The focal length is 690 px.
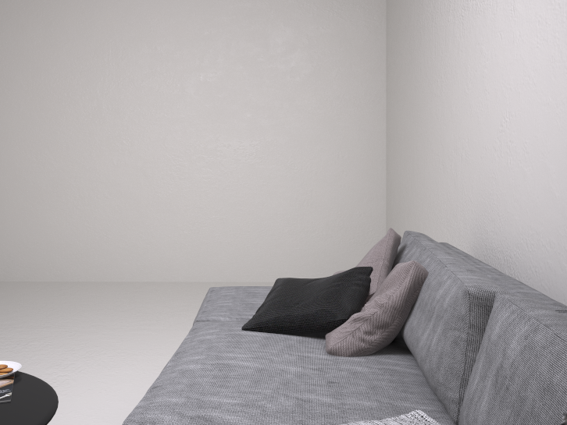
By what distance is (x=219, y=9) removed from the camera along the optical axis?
6245mm

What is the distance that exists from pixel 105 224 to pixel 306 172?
192 cm

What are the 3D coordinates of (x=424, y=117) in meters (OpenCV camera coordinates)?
(0.85, -0.58, 4.19)

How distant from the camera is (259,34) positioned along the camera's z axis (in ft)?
20.5

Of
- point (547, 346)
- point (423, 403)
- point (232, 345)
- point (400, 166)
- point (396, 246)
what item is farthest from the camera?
point (400, 166)

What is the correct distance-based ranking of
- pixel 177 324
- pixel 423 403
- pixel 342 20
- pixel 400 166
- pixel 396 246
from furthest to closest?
pixel 342 20
pixel 400 166
pixel 177 324
pixel 396 246
pixel 423 403

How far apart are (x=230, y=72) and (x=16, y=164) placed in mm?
2167

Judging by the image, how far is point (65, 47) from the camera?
20.7 ft

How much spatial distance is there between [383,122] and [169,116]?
6.44ft

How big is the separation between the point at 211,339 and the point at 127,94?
14.5 feet

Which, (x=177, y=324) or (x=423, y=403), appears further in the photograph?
(x=177, y=324)

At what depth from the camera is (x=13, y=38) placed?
633cm

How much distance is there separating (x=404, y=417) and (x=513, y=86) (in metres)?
1.50

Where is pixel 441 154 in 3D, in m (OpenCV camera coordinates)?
(0.84, -0.31, 3.67)

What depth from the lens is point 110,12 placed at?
6.28 metres

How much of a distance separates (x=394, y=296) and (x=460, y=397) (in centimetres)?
57

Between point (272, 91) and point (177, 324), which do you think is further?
point (272, 91)

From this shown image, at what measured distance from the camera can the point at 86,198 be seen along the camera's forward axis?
252 inches

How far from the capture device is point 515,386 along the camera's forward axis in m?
1.22

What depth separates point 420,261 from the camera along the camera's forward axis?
93.8 inches

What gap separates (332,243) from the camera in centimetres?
634

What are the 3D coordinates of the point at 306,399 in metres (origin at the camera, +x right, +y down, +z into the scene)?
(0.06, 0.47, 1.77)

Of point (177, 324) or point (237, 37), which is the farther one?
point (237, 37)
